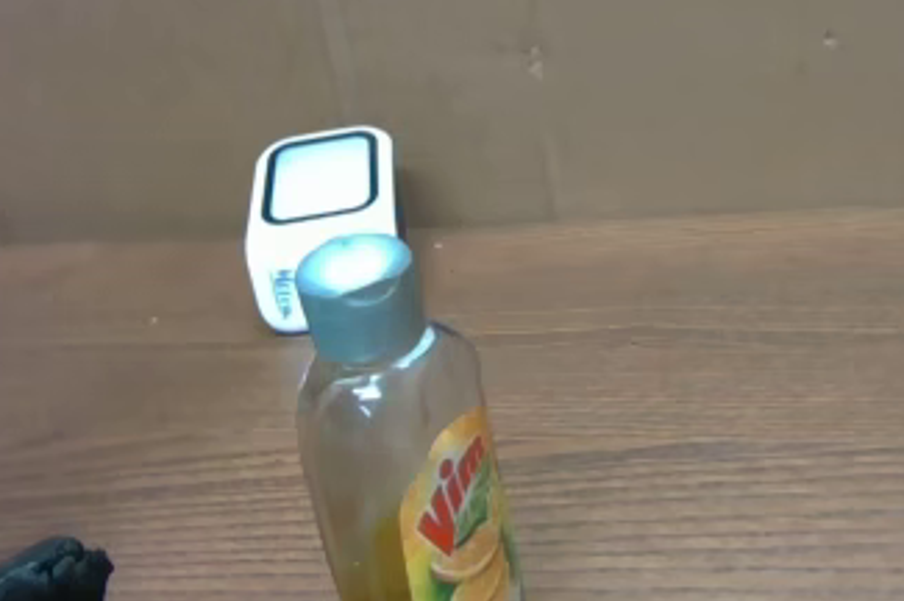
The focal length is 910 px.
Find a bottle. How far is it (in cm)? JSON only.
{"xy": [393, 415], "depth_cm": 24.0}
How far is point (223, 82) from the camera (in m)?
0.67
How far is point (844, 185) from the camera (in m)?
0.60
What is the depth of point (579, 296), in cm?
54.6
